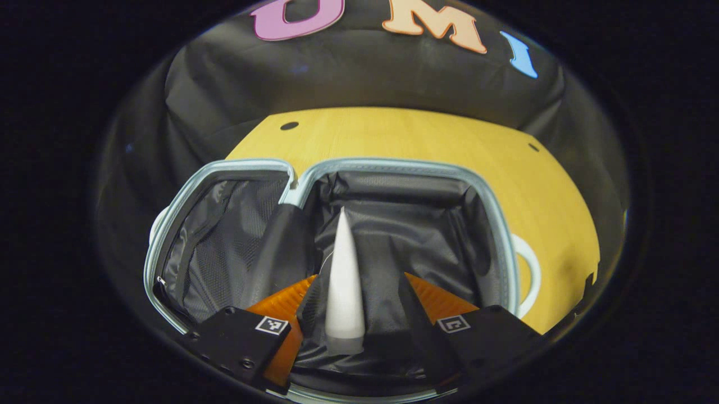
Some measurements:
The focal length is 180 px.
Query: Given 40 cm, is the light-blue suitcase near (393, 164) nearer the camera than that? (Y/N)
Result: Y
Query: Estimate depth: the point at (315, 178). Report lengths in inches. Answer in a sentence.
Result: In camera coordinates, the point at (315, 178) has a depth of 8.1 in.
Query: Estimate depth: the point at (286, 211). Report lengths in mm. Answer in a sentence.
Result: The point at (286, 211) appears at a camera distance of 168 mm.
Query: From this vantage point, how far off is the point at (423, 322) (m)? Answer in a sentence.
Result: Looking through the camera, the point at (423, 322) is about 0.069 m away.
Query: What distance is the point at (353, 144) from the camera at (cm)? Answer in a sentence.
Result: In this image, the depth of the point at (353, 144) is roughly 36.5 cm.
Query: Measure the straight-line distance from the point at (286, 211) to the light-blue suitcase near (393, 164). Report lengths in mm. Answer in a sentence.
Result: The 3D distance between the point at (286, 211) and the light-blue suitcase near (393, 164) comes to 132 mm.
